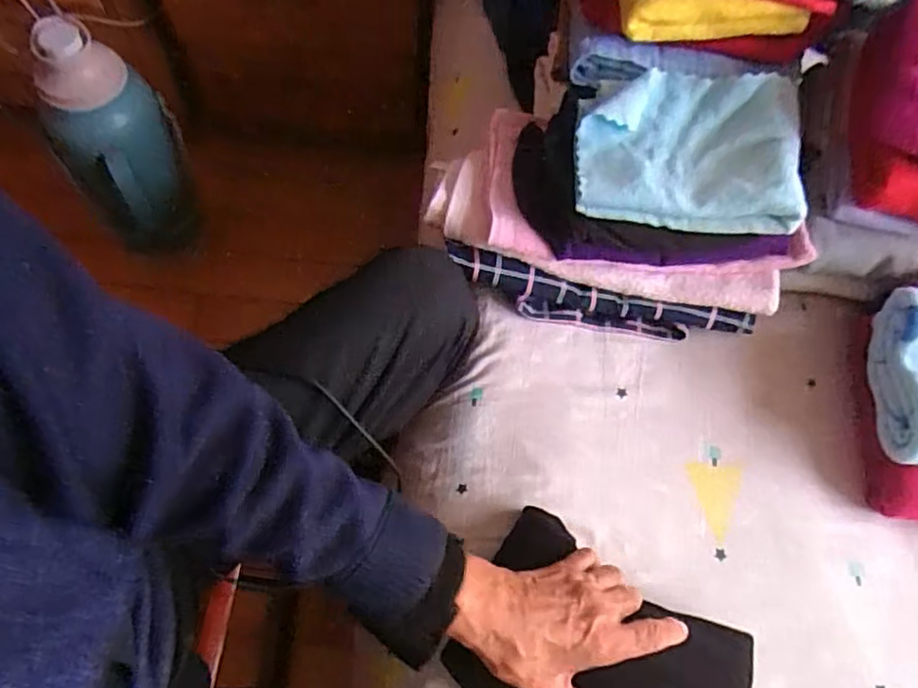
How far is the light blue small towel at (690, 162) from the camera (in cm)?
58.7
